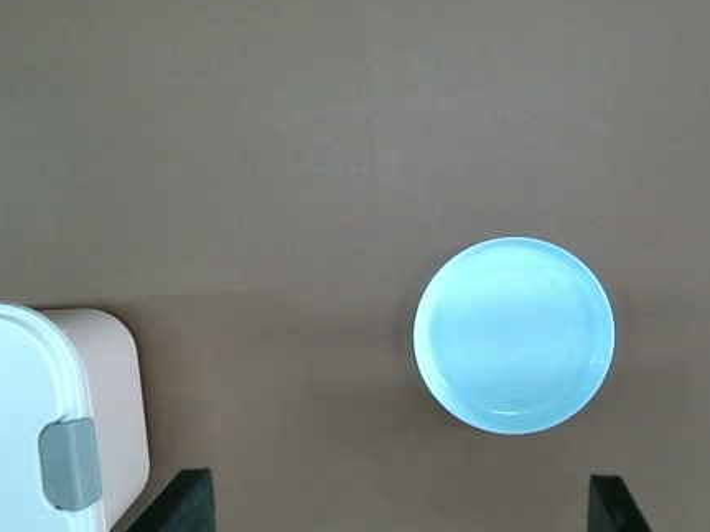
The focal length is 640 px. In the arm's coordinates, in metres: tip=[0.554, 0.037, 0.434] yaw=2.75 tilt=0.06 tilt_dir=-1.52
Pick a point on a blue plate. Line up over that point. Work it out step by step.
Blue plate: at (513, 336)
Where the gripper would land: (444, 292)
Error right in the image ≈ 0.063 m
Error up in the image ≈ -0.043 m
Image right, in the arm's axes = (cos(yaw), sin(yaw)) = (cos(2.75), sin(2.75)) = (-0.924, 0.382)
Image up, in the arm's axes = (-sin(yaw), cos(yaw)) = (-0.382, -0.924)
Move = error right · image right + error up · image up = 0.063 · (-0.924, 0.382) + (-0.043) · (-0.382, -0.924) = (-0.042, 0.064) m
Goal = tip + move = (0.554, 0.037) + (-0.042, 0.064) = (0.512, 0.101) m
Length of the move = √((-0.042)² + 0.064²) = 0.077 m
Lined up before moving (within 0.02 m)? 0.077 ≥ 0.02, so no
